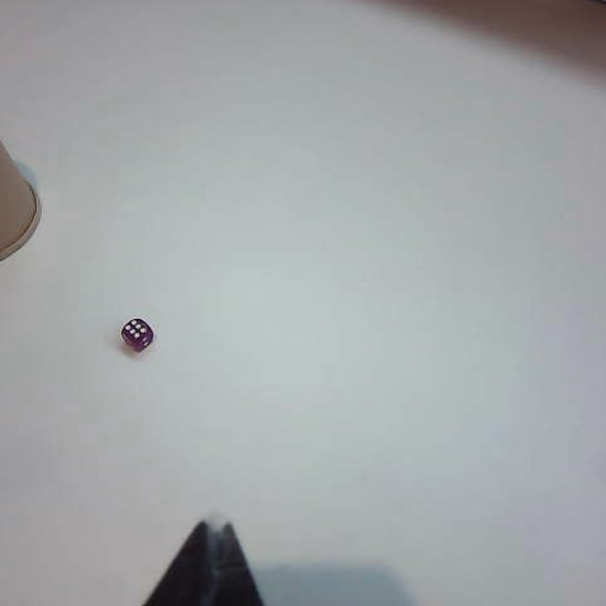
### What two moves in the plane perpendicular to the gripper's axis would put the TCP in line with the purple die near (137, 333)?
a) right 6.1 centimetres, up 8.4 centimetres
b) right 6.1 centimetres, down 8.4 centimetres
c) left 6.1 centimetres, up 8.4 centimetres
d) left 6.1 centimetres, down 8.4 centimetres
d) left 6.1 centimetres, down 8.4 centimetres

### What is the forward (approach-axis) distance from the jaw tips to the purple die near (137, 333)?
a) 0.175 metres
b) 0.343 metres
a) 0.175 metres

